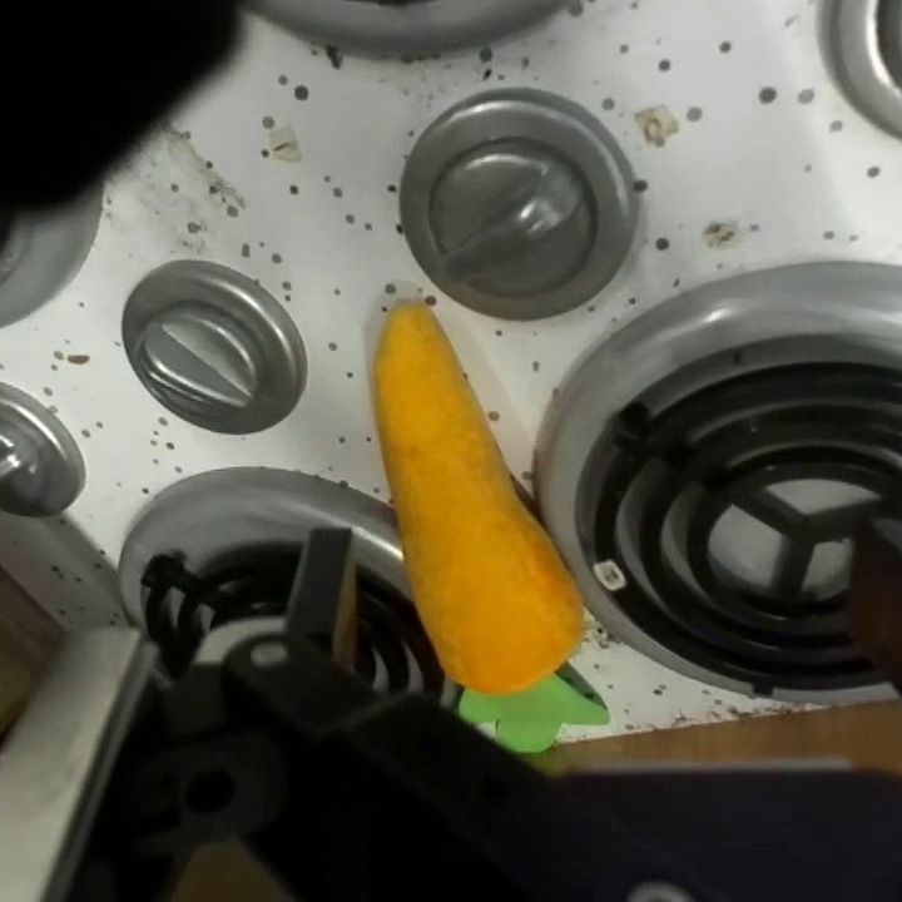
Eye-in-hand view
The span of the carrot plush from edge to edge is 0.033 m.
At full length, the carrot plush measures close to 0.097 m.
